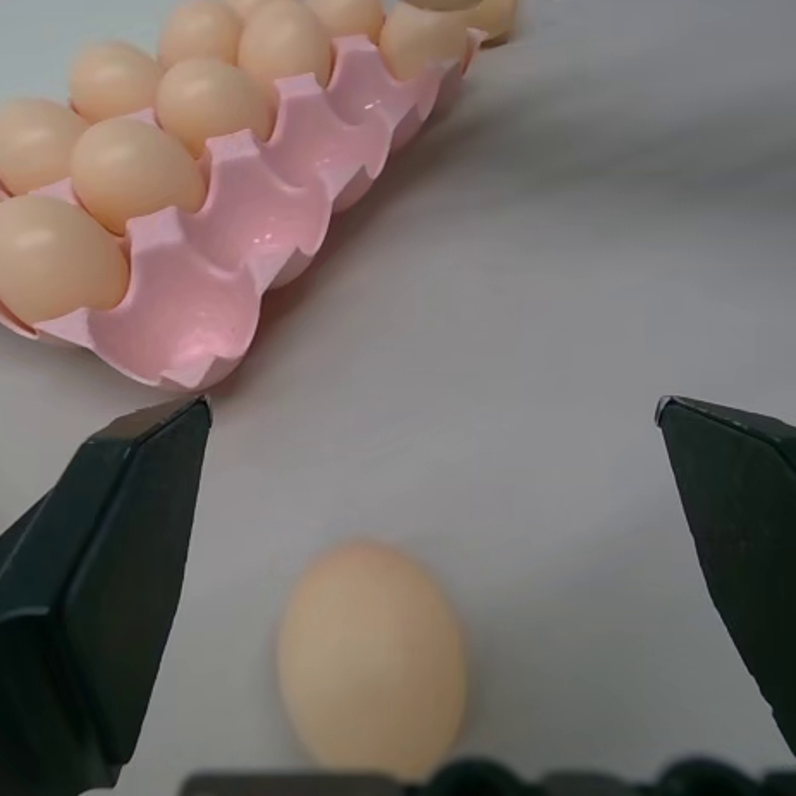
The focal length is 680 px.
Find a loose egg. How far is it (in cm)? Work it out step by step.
Location: (370, 664)
Endpoints: (277, 661), (466, 661)
Size in the image = 466 - 277 = 189 px
True size: about 3.8 cm
Depth = focal length * true size / size in the image = 680 * 3.8 / 189 = 13.7 cm
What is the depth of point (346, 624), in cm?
13.2
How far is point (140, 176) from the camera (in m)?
0.221
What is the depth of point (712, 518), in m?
0.090
